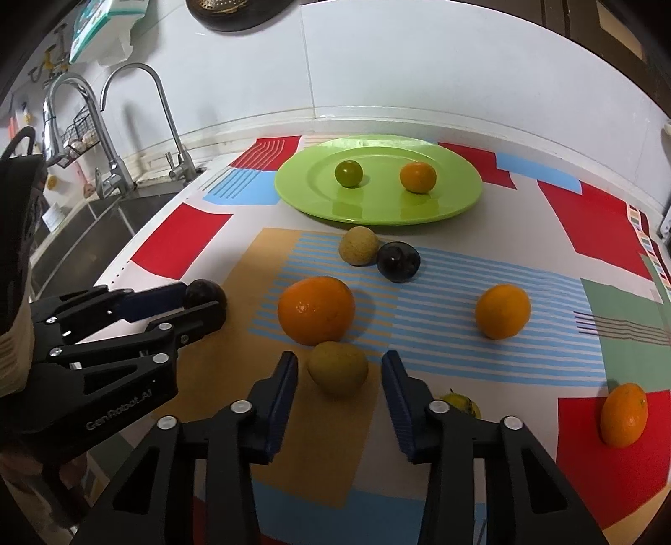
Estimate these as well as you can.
Query: Tell me if the small dark fruit @ (399, 260) would slide into a 1.7 centimeters opening without touching the sides. (yes/no)
Result: No
Query: Set the gripper width for the small yellow fruit @ (339, 366): how wide is it, in centimeters?
Result: Roughly 2.8 centimeters
Query: Find the distance between the small yellow fruit @ (339, 366) and the camera. (Unit: centimeters)
Result: Roughly 10.9 centimeters
Query: If I drew a straight line from the green plate @ (306, 184) to the small yellow fruit @ (339, 366), how long would it be, in centimeters?
Result: Roughly 19.7 centimeters
Query: Pick the farther one: the green plate @ (306, 184) or the small dark fruit @ (399, 260).
Result: The green plate
